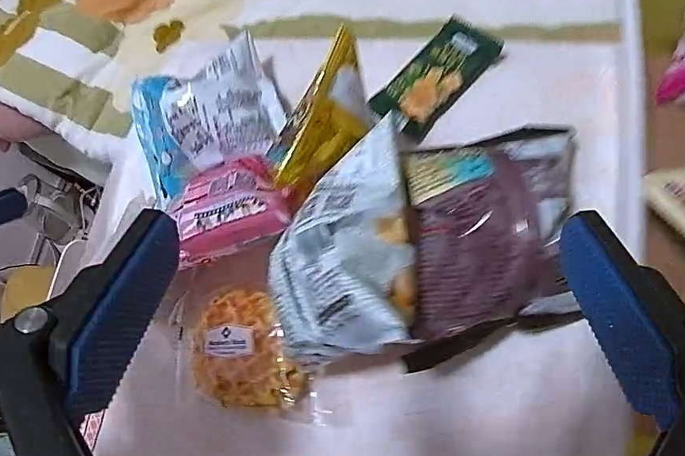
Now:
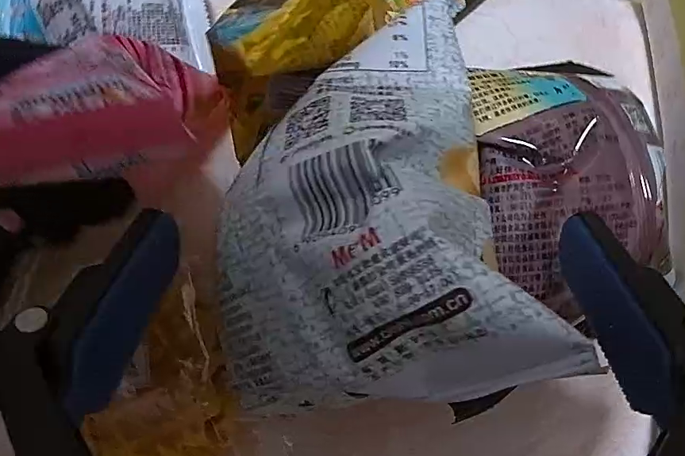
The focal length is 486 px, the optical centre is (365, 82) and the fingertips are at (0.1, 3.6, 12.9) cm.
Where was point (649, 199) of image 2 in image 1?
[533, 240]
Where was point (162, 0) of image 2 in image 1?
[253, 113]
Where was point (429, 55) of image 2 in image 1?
[374, 164]
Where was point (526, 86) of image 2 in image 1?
[453, 167]
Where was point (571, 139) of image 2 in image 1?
[473, 204]
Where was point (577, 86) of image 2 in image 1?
[492, 162]
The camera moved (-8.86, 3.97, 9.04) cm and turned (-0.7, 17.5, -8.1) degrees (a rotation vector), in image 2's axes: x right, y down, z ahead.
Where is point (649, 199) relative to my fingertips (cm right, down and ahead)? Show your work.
Same point in image 1: (533, 240)
Lens distortion: too large to triangulate
Estimated depth ≈ 13.2 cm
Right of the camera ≈ 9.0 cm
Down from the camera ≈ 3.7 cm
Offset = (right, down, depth) − fingertips = (9.0, 3.7, 13.2) − (0.1, 3.6, 12.9) = (8.9, 0.1, 0.3) cm
Would closing now pinch that exact spot? no
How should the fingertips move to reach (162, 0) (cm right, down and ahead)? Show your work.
Same point in image 1: (253, 113)
Lens distortion: too large to triangulate
Estimated depth ≈ 21.0 cm
Right of the camera ≈ -9.5 cm
Down from the camera ≈ -3.9 cm
Offset = (right, down, depth) − fingertips = (-9.5, -3.9, 21.0) − (0.1, 3.6, 12.9) = (-9.6, -7.5, 8.1) cm
Would closing now pinch that exact spot? no
